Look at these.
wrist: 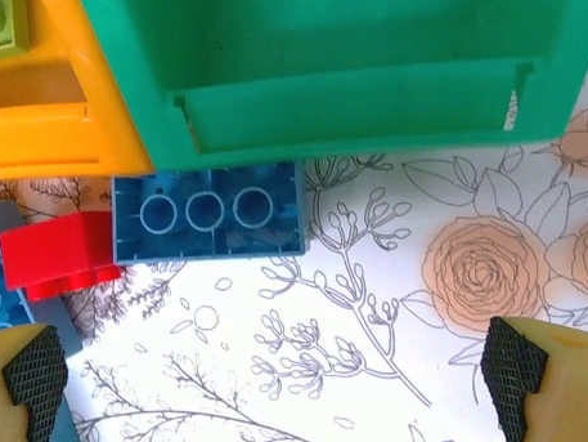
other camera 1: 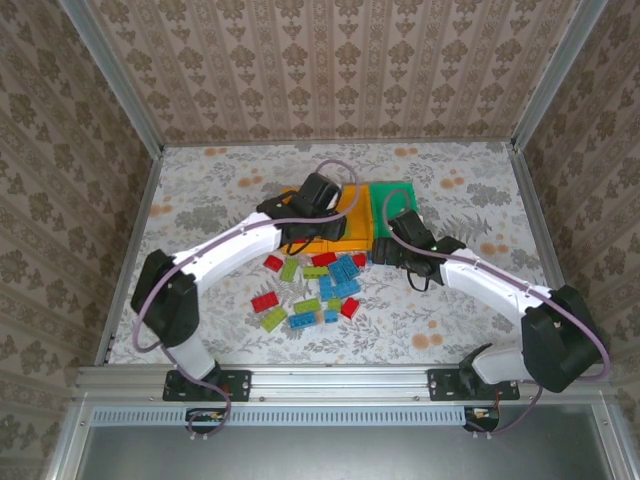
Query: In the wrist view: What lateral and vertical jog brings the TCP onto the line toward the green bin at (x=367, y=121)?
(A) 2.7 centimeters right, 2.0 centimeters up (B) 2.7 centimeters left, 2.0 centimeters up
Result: (A)
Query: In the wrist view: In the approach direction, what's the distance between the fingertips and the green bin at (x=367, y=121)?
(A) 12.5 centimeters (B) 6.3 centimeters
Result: (B)
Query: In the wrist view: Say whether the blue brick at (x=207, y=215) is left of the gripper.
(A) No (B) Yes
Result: (B)
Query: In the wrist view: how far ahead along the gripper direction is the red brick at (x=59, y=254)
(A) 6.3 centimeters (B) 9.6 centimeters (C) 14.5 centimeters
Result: (A)
